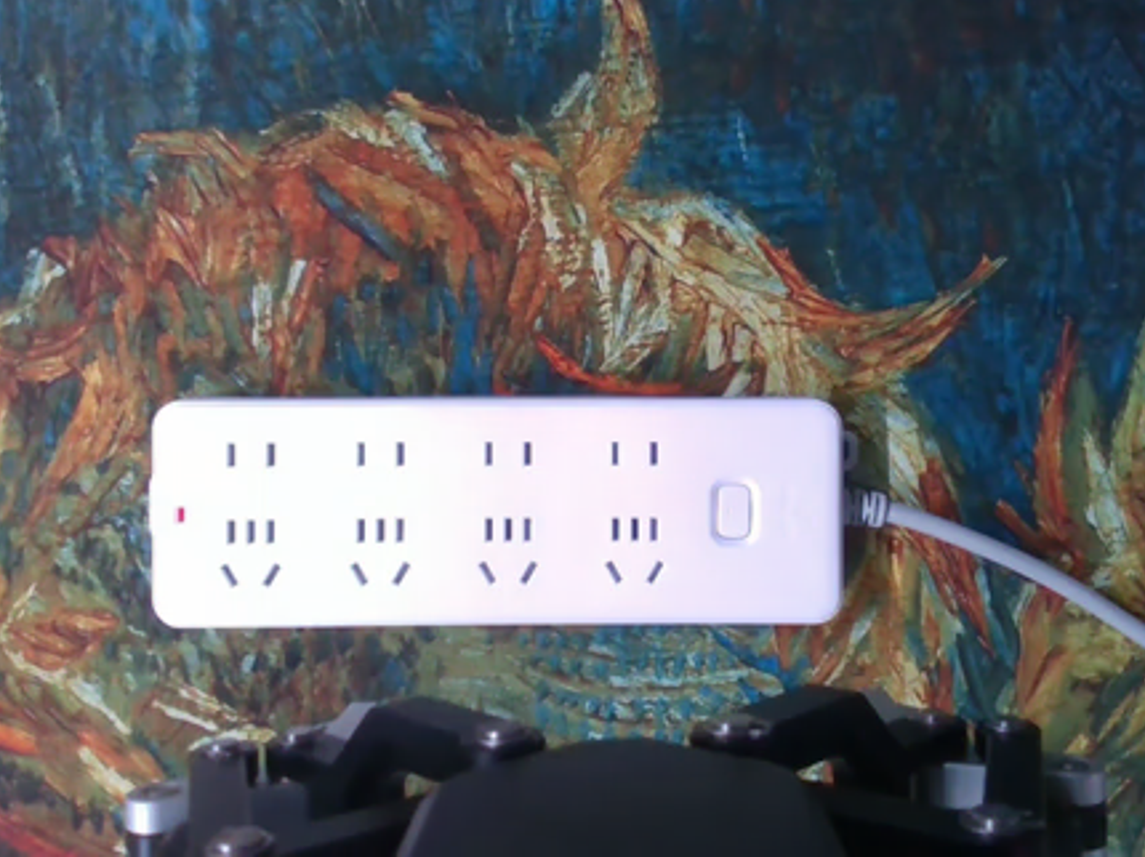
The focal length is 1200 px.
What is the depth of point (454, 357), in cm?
42.6
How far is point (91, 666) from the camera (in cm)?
42.4
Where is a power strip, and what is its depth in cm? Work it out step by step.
Pixel: (360, 512)
Edge pixels: (150, 514), (840, 509)
Apparent size = √((840 − 150)² + (514 − 509)²) = 690 px
Real size ≈ 22.8 cm
Distance from the camera = focal length × real size ÷ apparent size = 1200 × 22.8 ÷ 690 = 39.7 cm
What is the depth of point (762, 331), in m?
0.428
